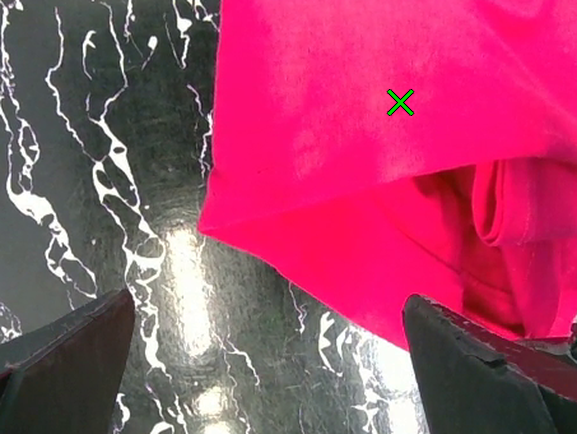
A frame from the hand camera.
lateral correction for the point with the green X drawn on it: right
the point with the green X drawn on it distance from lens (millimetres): 203
